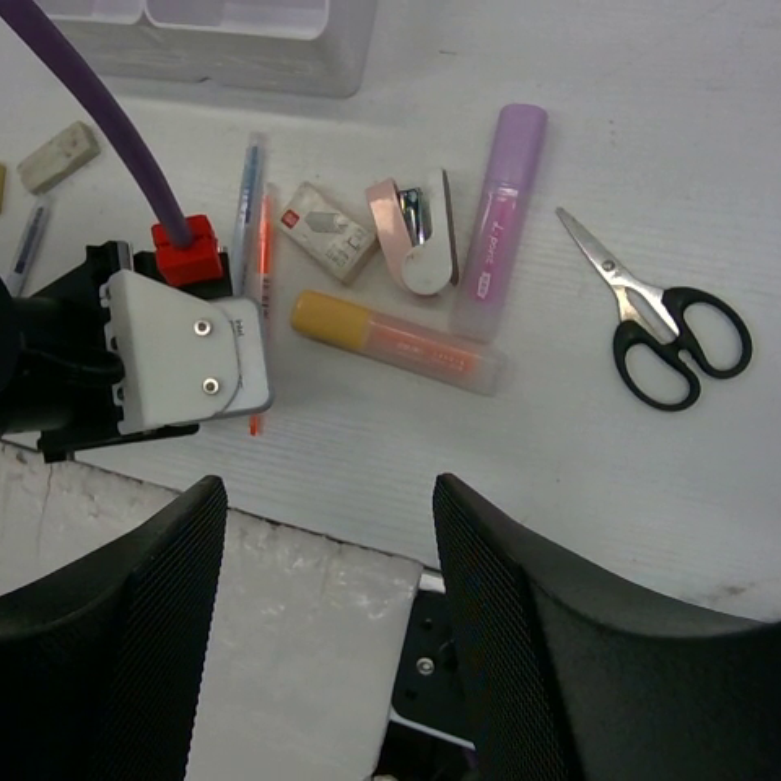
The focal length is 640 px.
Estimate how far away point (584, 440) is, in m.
0.325
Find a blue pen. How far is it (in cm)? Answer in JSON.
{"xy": [248, 210], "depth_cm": 36.7}
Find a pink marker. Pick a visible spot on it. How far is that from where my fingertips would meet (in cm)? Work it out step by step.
Where the fingertips would meet: at (329, 477), depth ≈ 14.9 cm
Pink marker: at (523, 122), depth ≈ 31.1 cm
Forward = object depth - fingertip depth = 31.1 - 14.9 = 16.2 cm
Right of the fingertips ≈ 9.3 cm
Down from the fingertips ≈ -15.4 cm
Straight-line distance = √(forward² + right² + down²) = √(16.2² + 9.3² + (-15.4)²) = 24.2 cm
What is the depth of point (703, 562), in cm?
31.1
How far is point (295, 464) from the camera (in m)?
0.369
